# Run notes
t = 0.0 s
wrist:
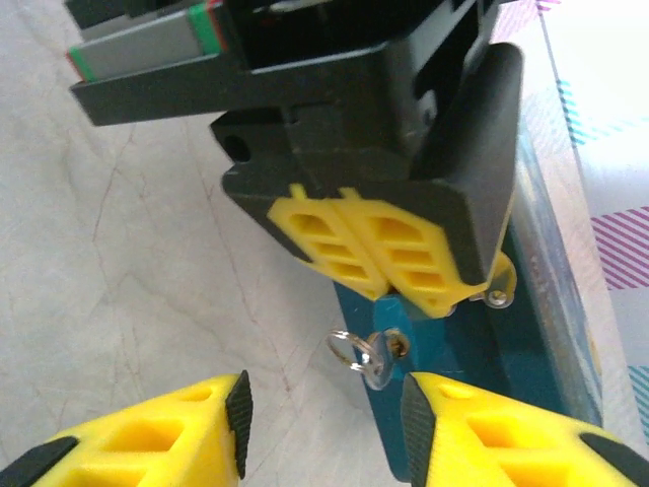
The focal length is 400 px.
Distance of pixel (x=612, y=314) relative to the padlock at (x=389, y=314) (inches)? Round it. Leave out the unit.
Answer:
18
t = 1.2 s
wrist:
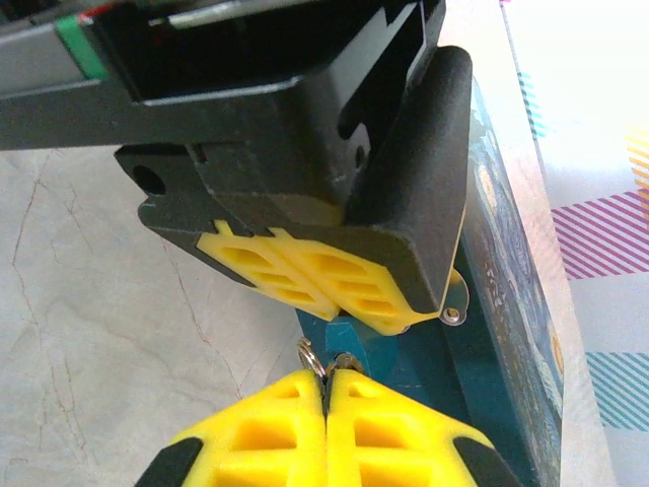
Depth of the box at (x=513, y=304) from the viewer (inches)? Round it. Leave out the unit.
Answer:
6
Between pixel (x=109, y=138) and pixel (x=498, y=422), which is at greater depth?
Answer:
pixel (x=498, y=422)
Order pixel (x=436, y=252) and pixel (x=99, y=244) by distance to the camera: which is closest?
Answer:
pixel (x=436, y=252)
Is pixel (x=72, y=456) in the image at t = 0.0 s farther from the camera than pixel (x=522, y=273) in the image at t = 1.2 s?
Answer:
nope
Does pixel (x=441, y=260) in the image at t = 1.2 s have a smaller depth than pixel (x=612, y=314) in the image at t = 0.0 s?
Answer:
yep
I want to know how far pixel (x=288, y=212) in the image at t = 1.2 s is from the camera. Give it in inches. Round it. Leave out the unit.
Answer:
2
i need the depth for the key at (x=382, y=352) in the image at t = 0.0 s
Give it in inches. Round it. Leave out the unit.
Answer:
4
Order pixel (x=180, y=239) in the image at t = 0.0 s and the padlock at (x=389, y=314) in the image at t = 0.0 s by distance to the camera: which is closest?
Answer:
padlock at (x=389, y=314) in the image at t = 0.0 s
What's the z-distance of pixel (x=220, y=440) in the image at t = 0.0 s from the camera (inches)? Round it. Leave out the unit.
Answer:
3
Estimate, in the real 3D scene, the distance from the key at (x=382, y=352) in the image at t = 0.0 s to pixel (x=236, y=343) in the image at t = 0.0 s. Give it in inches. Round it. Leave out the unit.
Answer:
4
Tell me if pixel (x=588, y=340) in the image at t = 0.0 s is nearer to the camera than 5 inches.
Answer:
nope
